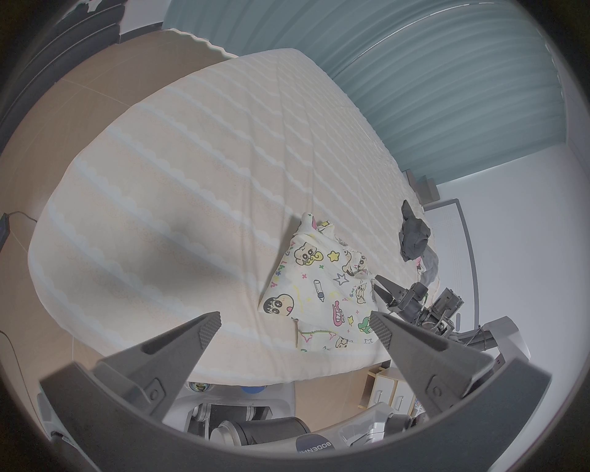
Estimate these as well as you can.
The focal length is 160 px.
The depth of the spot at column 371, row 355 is 41.3 cm.
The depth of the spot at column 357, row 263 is 34.1 cm.
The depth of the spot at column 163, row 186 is 18.3 cm.
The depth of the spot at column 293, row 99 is 43.1 cm.
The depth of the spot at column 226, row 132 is 26.4 cm.
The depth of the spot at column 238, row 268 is 23.0 cm.
